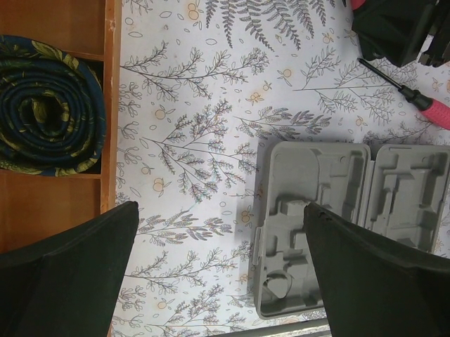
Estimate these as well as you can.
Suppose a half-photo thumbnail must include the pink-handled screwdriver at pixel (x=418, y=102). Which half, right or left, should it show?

right

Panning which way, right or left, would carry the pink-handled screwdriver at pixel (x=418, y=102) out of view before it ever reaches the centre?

left

